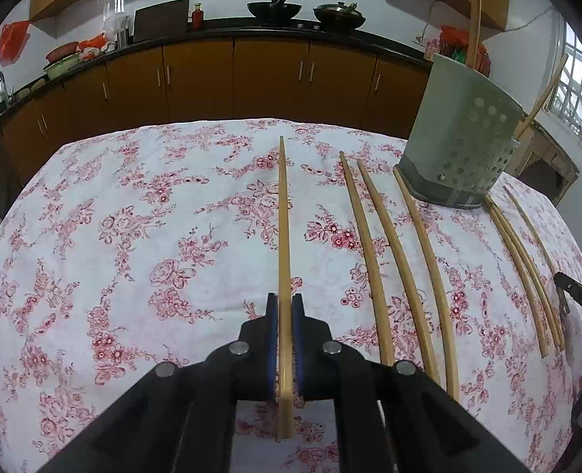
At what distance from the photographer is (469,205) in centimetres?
22.5

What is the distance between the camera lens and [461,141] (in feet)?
0.538

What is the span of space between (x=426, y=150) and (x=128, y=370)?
288 mm

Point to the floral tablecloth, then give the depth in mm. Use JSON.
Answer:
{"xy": [128, 223], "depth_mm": 155}

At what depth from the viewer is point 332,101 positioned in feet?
3.921

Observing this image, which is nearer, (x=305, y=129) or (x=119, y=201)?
(x=119, y=201)

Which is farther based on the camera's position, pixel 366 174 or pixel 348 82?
pixel 348 82

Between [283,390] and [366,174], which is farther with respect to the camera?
[366,174]

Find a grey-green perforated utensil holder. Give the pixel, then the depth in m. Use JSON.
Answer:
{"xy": [459, 137], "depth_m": 0.162}

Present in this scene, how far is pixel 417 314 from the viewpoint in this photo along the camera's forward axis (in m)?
0.132

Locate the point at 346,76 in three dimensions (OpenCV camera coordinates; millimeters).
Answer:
(312, -883, 1075)

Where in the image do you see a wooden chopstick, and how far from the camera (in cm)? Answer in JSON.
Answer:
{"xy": [283, 223], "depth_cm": 17.1}

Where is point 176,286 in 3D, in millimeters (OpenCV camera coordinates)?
(-68, 30, 129)

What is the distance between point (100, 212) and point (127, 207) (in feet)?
0.097

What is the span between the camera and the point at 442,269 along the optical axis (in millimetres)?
163

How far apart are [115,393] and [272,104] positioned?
54.29 inches

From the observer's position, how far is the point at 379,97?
1171 millimetres

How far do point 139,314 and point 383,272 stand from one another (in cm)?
15.9

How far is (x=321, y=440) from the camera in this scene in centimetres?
8.4

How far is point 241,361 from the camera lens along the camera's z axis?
0.070 metres
